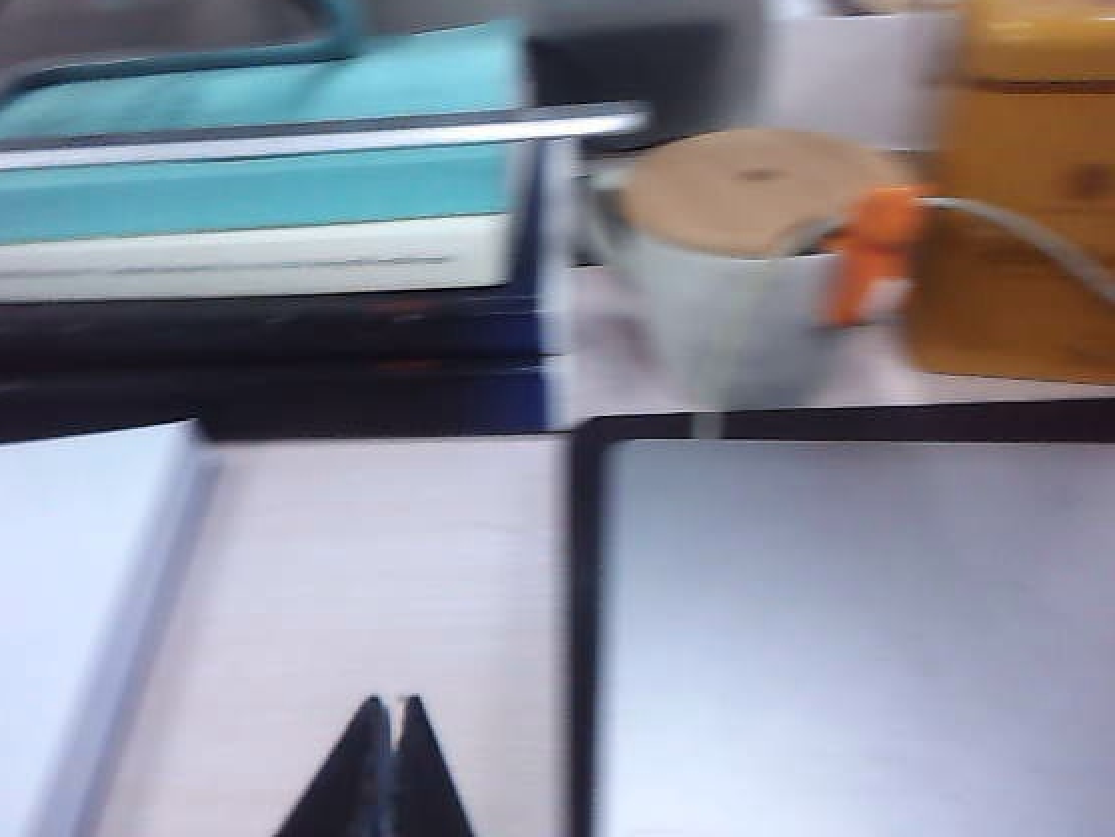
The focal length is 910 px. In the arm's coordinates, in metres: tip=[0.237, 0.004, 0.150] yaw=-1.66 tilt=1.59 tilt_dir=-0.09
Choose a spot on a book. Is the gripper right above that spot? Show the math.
Book: pixel (9, 571)
Spot straight below the gripper: below the image
Error right in the image ≈ -0.155 m
Error up in the image ≈ 0.146 m
Image right, in the arm's axes = (cos(yaw), sin(yaw)) = (cos(-1.66), sin(-1.66)) = (-0.089, -0.996)
Image up, in the arm's axes = (-sin(yaw), cos(yaw)) = (0.996, -0.089)
Move = error right * image right + error up * image up = -0.155 * (-0.089, -0.996) + 0.146 * (0.996, -0.089) = (0.159, 0.141) m
New position = tip + move = (0.237, 0.004) + (0.159, 0.141) = (0.396, 0.145) m
Length of the move = sqrt(0.159^2 + 0.141^2) = 0.213 m
Lined up (within 0.02 m)? 0.213 >= 0.02, so no
